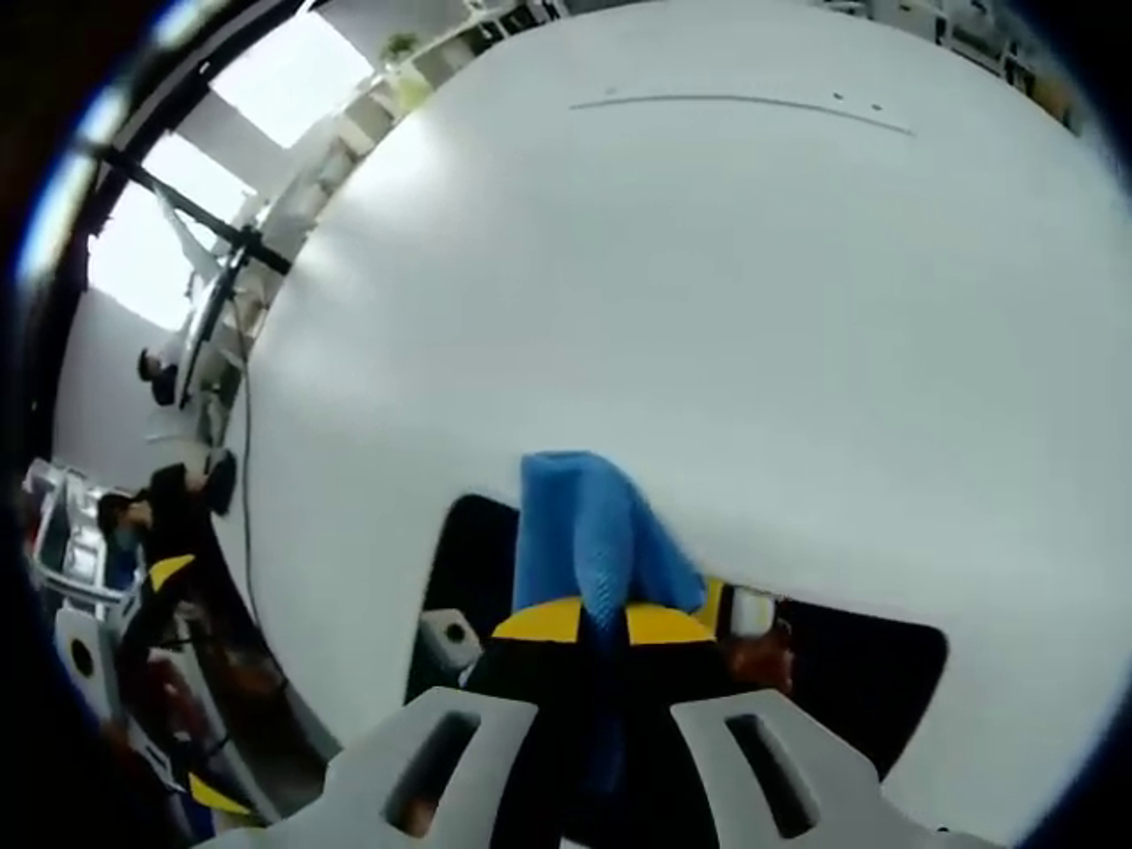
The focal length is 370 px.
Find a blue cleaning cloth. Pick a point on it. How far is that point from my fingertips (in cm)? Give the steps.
Where the fingertips would meet: at (614, 584), depth ≈ 12.8 cm
Blue cleaning cloth: at (595, 543), depth ≈ 11.2 cm
Forward = object depth - fingertip depth = 11.2 - 12.8 = -1.6 cm
Right of the fingertips ≈ -0.8 cm
Down from the fingertips ≈ -2.1 cm
Straight-line distance = sqrt(forward^2 + right^2 + down^2) = sqrt((-1.6)^2 + (-0.8)^2 + (-2.1)^2) = 2.8 cm
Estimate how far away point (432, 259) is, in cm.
24.0
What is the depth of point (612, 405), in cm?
15.8
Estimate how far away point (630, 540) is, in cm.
11.4
